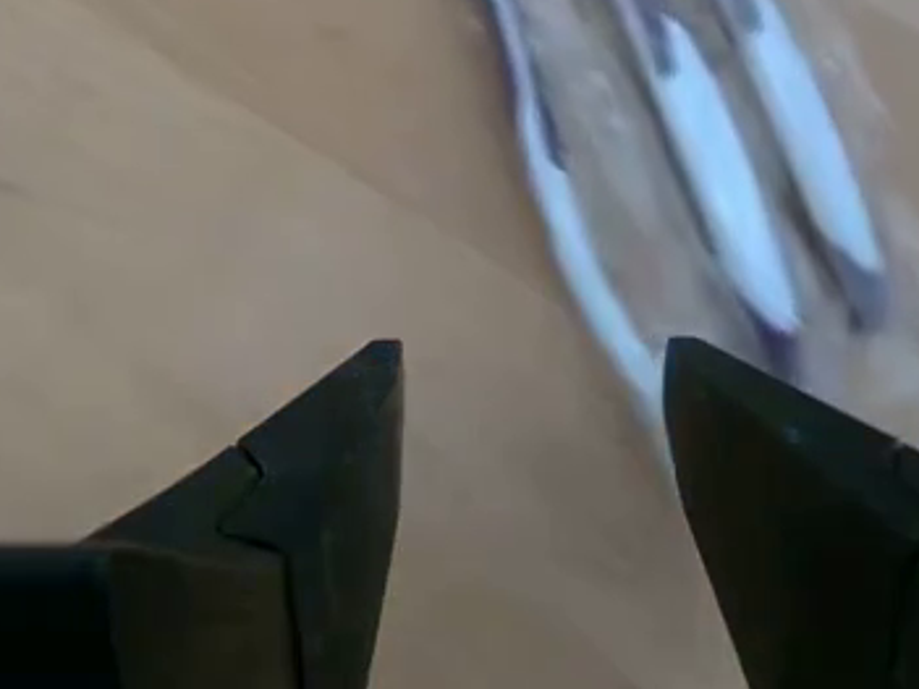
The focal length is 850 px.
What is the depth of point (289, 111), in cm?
15.5
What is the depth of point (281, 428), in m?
0.077
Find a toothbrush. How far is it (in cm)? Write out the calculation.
Location: (687, 93)
Opposite edges: (640, 69), (698, 45)
Size in pixels = √((698 − 640)² + (69 − 45)²) = 63 px
Real size ≈ 1.2 cm
Distance = focal length × real size / size in pixels = 850 × 1.2 / 63 = 16.2 cm
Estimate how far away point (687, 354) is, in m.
0.099
